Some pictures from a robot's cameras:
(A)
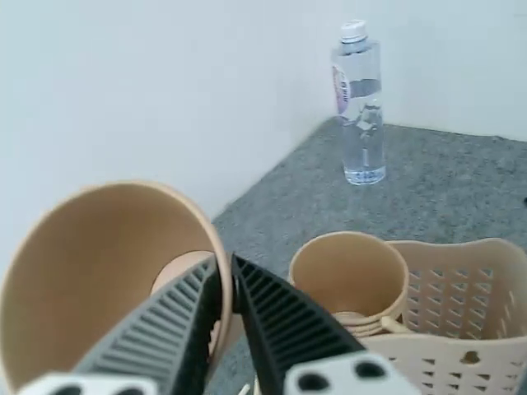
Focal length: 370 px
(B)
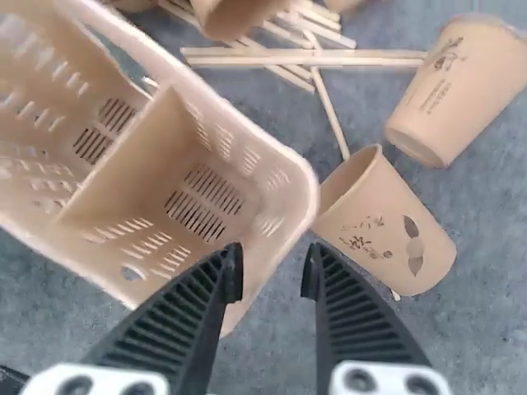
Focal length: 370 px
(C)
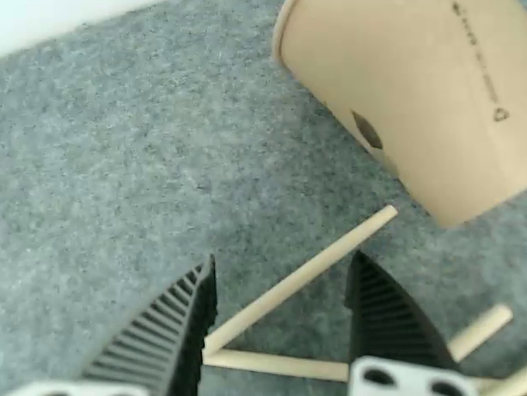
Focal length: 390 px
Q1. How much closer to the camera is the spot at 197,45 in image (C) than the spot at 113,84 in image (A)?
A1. 0.249 m

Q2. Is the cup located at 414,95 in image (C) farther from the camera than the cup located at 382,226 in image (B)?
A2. nope

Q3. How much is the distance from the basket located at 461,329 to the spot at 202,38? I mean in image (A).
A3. approximately 0.452 m

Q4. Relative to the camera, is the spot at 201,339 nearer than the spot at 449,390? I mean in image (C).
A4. nope

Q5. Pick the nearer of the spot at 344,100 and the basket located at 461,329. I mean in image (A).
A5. the basket located at 461,329

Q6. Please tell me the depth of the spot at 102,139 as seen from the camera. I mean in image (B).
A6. approximately 0.271 m

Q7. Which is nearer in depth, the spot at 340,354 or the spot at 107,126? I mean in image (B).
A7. the spot at 340,354

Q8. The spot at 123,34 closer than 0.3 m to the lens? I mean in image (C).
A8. yep

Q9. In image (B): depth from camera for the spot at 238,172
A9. approximately 0.272 m

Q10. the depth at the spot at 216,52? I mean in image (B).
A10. approximately 0.281 m

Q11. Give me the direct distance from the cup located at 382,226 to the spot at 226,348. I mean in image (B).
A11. approximately 0.148 m

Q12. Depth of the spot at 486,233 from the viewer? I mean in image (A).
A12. approximately 0.446 m

